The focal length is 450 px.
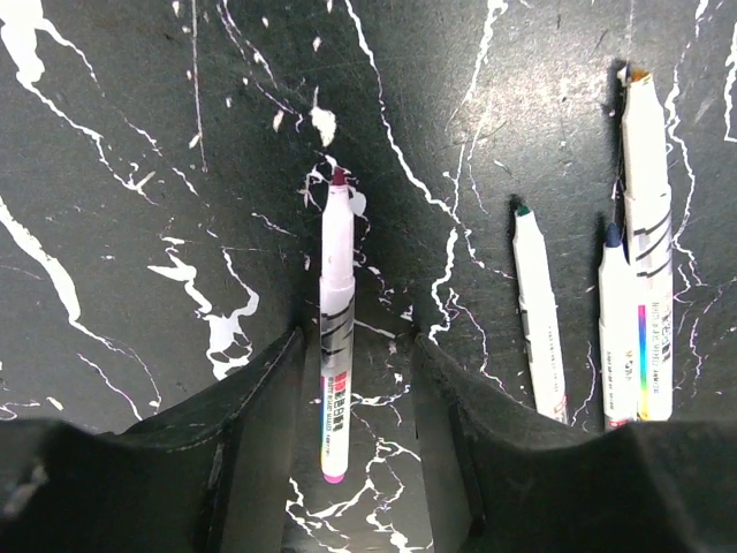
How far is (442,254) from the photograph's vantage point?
0.425 ft

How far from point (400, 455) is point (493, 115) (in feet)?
0.46

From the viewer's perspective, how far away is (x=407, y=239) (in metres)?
0.13

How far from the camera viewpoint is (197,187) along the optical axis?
4.61 inches

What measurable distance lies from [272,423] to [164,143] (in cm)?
7.2

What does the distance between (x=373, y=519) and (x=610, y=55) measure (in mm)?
211

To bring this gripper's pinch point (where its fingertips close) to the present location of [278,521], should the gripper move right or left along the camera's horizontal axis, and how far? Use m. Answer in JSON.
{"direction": "left", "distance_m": 0.017}

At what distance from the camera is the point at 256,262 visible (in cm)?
13.1

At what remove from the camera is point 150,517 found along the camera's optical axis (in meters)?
0.05

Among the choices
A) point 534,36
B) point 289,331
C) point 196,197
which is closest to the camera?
point 534,36

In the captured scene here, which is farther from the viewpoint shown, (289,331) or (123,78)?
(289,331)

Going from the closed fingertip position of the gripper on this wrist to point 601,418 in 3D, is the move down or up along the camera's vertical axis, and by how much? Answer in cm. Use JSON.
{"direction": "down", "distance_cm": 3.5}

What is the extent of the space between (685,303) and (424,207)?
0.09 metres

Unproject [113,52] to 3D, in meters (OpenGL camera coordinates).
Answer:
(-0.054, 0.050, -0.098)

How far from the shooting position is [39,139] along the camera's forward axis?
109mm

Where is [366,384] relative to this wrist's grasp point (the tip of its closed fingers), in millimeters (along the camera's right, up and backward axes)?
(4, -18, -12)

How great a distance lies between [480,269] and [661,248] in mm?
46

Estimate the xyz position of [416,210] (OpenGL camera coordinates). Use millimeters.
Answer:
(15, 18, -121)

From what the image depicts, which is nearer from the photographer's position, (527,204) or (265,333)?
(527,204)

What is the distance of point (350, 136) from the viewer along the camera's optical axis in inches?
4.31

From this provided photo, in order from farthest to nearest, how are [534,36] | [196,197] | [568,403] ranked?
[568,403]
[196,197]
[534,36]

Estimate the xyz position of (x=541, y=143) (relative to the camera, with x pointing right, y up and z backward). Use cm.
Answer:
(4.5, 3.3, -11.0)

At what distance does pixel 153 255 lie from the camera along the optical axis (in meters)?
0.13

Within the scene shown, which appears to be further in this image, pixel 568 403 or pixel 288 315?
pixel 568 403

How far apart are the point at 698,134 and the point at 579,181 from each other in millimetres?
29

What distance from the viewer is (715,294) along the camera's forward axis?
0.14m

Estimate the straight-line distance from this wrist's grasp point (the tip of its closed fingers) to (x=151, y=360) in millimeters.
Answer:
71
